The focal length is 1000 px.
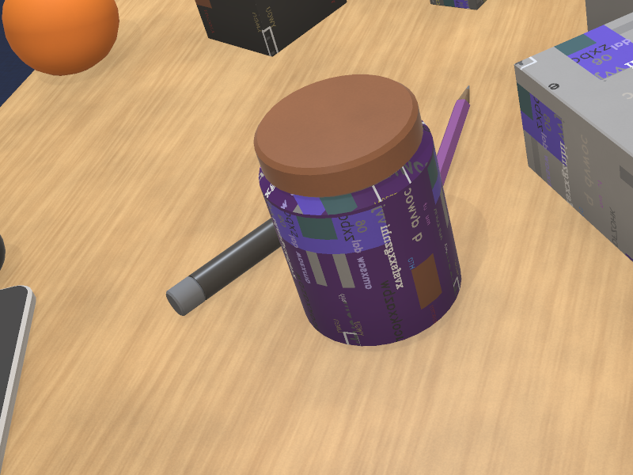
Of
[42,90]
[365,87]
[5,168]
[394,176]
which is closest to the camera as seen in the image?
[394,176]

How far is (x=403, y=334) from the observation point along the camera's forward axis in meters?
0.44

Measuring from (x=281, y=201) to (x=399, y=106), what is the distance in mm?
62

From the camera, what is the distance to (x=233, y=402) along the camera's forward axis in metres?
0.45

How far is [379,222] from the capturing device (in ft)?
1.32

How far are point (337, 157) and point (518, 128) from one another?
193 mm

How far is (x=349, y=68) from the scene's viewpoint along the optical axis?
647mm

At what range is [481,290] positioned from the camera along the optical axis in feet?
1.52

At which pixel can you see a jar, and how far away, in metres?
(359, 208), 0.396 metres

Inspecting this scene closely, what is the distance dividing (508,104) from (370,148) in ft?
0.68

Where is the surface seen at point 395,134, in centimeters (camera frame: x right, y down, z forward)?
(3.1, -4.0, 39.3)

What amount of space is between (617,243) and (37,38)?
16.84 inches

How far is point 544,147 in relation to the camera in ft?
1.61

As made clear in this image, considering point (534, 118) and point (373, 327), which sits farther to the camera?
point (534, 118)

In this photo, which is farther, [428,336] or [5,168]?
[5,168]

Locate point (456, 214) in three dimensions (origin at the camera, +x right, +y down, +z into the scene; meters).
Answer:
(0.072, -0.012, 0.510)

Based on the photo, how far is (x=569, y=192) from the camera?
48.7 centimetres

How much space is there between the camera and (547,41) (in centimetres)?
61.3
